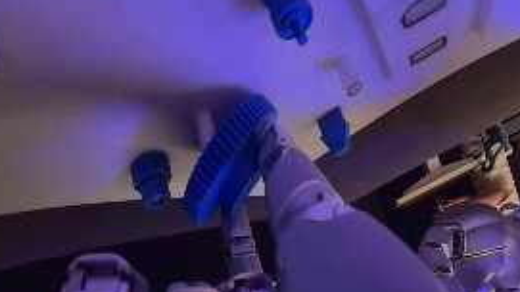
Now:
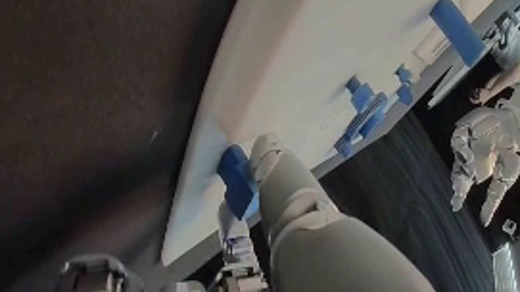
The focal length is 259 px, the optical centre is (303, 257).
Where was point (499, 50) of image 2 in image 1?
[481, 173]
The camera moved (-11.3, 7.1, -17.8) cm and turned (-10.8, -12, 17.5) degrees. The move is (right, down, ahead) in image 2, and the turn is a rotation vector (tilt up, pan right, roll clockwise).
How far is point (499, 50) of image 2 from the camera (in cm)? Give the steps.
Same point in image 1: (481, 173)
Lens distortion: too large to triangulate
Depth ~ 115.1 cm
